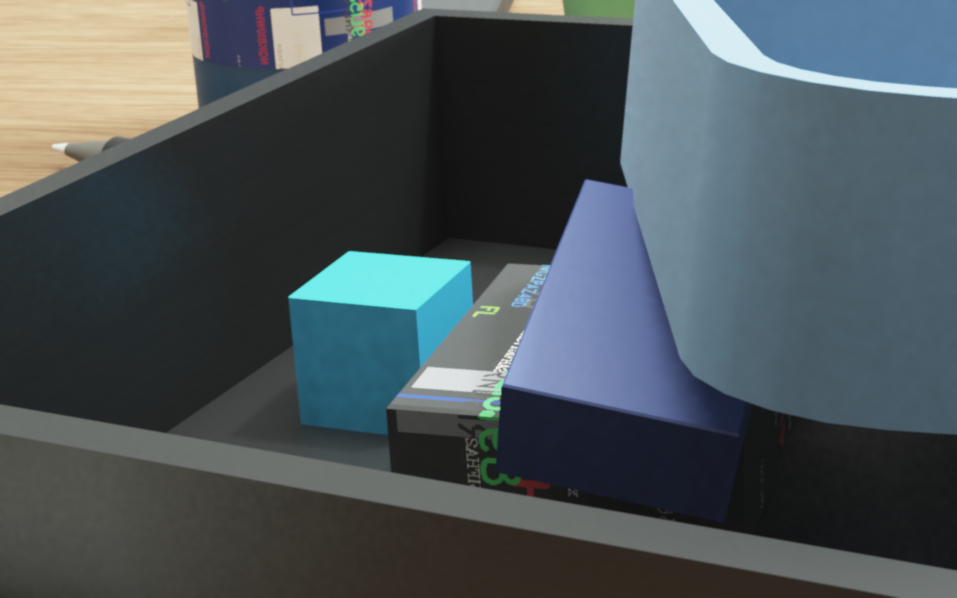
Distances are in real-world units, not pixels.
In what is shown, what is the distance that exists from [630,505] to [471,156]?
211 millimetres

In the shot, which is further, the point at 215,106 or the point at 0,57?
the point at 0,57

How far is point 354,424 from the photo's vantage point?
1.476ft

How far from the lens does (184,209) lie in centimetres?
45.2

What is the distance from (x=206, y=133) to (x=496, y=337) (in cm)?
9.4

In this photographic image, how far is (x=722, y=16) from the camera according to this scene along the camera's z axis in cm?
31.9

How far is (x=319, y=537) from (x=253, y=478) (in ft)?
0.043

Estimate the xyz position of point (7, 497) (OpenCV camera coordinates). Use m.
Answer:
(-0.075, 0.031, 0.289)

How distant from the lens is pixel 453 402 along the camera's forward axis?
0.390m

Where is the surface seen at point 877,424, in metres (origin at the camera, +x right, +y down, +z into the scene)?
(0.058, 0.018, 0.263)

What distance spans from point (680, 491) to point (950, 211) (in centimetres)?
10.7

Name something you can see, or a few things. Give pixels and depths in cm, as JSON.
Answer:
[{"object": "block", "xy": [614, 379], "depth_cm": 34.4}]

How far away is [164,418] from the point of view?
45.4cm

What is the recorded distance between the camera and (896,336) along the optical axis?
10.21 inches

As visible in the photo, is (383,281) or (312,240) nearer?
(383,281)

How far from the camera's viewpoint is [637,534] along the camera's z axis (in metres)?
0.243

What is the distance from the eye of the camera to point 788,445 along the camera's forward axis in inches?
16.91

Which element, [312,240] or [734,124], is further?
[312,240]
